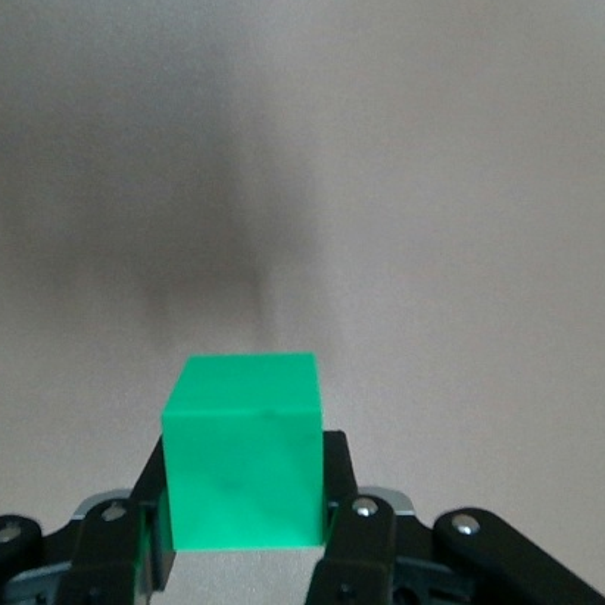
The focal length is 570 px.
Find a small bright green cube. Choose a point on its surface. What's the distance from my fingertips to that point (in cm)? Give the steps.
Where the fingertips would meet: at (253, 461), depth ≈ 16.4 cm
Small bright green cube: at (245, 451), depth ≈ 12.2 cm
Forward = object depth - fingertip depth = 12.2 - 16.4 = -4.2 cm
Right of the fingertips ≈ 0.1 cm
Down from the fingertips ≈ -1.8 cm
Distance = sqrt(forward^2 + right^2 + down^2) = sqrt((-4.2)^2 + 0.1^2 + (-1.8)^2) = 4.6 cm
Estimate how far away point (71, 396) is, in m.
0.229
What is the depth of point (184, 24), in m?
0.233
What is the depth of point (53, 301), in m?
0.227
